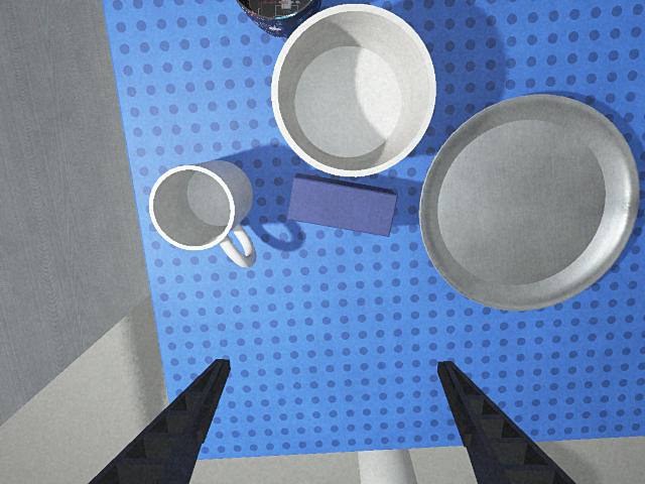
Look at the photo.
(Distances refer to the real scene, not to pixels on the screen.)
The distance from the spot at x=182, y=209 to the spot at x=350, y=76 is 20.1 cm.
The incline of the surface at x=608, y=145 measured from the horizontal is 28 degrees.
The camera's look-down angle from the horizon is 77 degrees.
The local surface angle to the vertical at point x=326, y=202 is 90 degrees.
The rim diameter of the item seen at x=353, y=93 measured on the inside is 11.4 cm.
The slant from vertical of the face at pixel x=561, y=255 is 90 degrees.
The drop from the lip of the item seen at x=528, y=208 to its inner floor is 1.7 cm.
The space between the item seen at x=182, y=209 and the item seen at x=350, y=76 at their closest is 5.9 cm.
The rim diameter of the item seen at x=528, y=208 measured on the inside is 20.5 cm.
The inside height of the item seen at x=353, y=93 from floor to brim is 8.8 cm.
